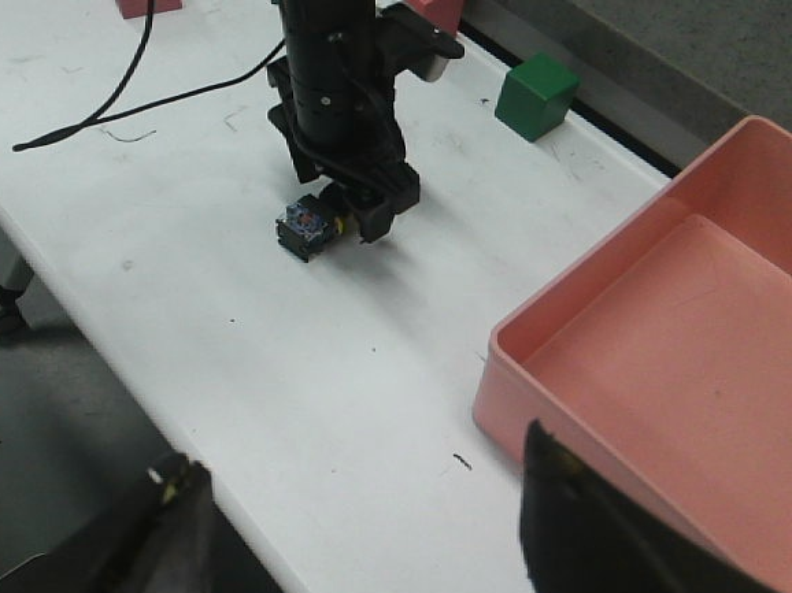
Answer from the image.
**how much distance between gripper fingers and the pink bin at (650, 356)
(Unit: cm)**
My estimate: 43.8 centimeters.

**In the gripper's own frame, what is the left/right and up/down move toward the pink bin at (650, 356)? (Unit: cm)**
The gripper should go 21.4 centimeters to the right and 13.3 centimeters down.

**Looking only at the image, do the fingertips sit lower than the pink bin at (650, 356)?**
Yes.

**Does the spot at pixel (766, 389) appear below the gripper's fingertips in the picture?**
No.

